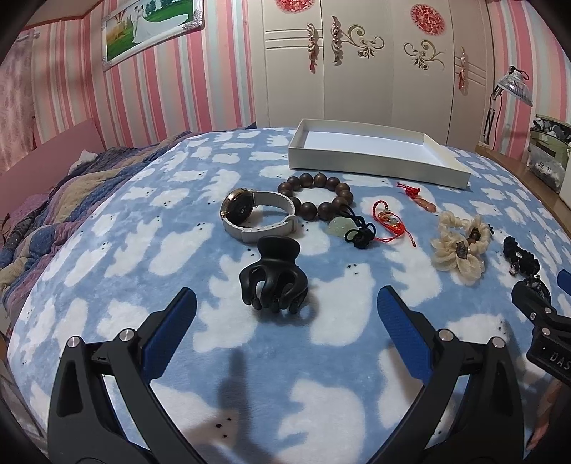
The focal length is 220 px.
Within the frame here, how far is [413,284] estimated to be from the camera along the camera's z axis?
0.165 meters

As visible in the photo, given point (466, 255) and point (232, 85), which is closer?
point (466, 255)

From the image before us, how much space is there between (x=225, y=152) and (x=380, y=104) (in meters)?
1.046

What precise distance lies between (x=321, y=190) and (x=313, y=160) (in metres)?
0.068

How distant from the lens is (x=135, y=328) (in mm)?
138

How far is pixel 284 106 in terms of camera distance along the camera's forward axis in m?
1.112

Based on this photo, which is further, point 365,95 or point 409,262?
point 365,95

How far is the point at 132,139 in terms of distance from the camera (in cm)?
188.3

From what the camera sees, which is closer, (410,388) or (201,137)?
(410,388)

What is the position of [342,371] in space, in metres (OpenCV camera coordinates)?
(0.036, 0.091, 0.116)

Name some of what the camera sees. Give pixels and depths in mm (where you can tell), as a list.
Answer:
- crumpled quilt [54,214]
- white wardrobe [357,61]: 885 mm
- white-strap watch [250,214]: 254 mm
- cream scrunchie [460,246]: 171 mm
- brown bead bracelet [318,195]
- red string charm [387,221]

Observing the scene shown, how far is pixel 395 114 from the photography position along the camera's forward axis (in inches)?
40.74

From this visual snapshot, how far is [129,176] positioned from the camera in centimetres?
100.1

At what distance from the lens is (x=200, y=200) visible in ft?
0.926

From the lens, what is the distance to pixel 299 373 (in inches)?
4.63

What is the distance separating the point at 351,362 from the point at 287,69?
1.277 metres

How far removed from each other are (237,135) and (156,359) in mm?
540

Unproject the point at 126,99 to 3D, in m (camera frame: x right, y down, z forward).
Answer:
(-1.699, -1.380, 1.586)
